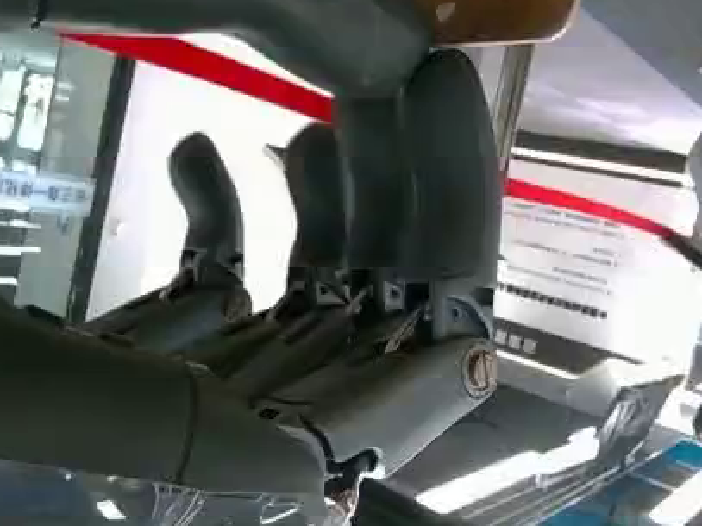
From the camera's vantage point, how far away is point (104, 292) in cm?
366.2

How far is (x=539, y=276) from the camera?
25.072 feet

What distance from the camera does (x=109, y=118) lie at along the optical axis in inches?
142.11

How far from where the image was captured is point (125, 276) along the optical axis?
3.597 m

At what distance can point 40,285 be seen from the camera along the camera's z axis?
12.366 ft

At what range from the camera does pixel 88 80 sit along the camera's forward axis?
365.0 cm

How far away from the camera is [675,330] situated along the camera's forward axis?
6.944 m

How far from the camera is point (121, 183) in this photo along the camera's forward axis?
3.616 m

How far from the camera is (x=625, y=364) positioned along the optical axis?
7193 millimetres
